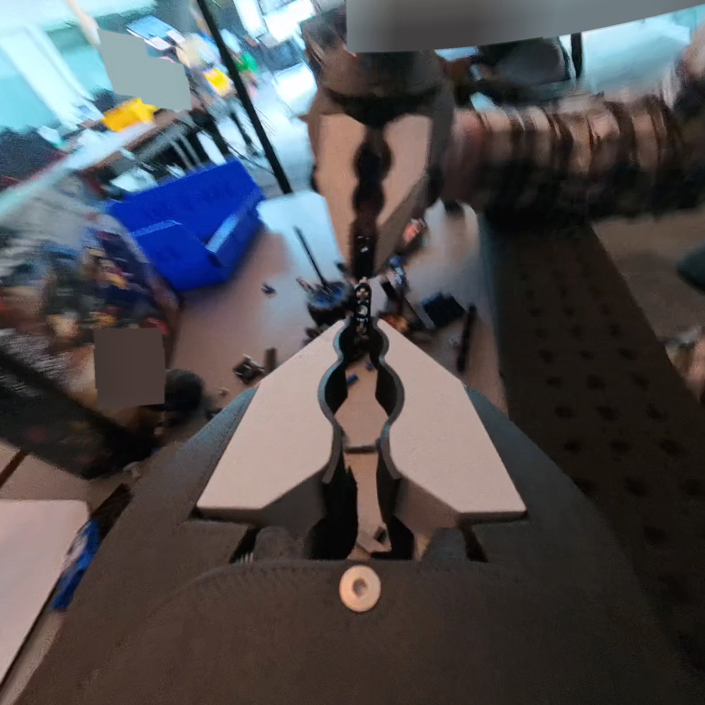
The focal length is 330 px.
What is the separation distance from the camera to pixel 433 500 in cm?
6.4

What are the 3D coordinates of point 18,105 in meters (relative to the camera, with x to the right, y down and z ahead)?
(-4.453, -3.297, 4.663)

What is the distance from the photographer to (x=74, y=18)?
4.626m

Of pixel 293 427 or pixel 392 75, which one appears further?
pixel 392 75

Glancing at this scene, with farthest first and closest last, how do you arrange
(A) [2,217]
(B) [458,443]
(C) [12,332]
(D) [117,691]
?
(A) [2,217], (C) [12,332], (B) [458,443], (D) [117,691]

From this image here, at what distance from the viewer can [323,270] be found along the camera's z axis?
0.434 metres

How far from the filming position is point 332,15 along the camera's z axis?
1.300 meters

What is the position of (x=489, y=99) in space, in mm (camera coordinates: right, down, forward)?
(187, -341, 450)

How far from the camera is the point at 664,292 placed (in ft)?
3.493

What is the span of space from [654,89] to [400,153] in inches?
10.20

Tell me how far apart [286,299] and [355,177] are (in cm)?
24.7

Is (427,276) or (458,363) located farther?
(427,276)

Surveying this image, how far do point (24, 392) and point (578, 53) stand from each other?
2.051m

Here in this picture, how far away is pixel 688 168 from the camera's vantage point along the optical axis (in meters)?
0.264

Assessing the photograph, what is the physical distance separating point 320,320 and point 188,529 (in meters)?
0.291

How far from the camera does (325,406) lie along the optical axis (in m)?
0.089

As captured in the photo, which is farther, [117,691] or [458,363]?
[458,363]

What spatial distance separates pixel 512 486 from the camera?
0.218ft

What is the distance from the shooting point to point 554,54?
1.352 feet

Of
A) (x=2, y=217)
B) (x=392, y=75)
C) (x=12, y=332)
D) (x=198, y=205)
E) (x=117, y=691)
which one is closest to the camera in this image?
(x=117, y=691)

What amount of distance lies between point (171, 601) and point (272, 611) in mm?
15

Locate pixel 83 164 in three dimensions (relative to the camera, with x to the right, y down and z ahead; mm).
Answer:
(-1442, -1006, 1855)

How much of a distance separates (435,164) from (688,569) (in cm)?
22.5
